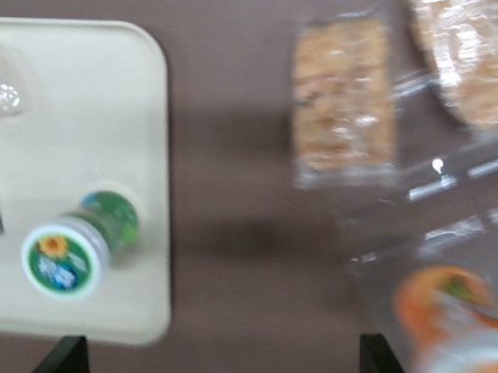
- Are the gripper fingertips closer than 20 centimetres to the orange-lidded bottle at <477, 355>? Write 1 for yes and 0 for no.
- 1
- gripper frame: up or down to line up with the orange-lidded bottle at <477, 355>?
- You'd move down.
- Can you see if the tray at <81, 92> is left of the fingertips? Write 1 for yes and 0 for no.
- 1
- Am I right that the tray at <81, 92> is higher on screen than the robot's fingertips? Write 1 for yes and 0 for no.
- 1.
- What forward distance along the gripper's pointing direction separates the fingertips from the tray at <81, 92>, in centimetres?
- Still 22 centimetres.
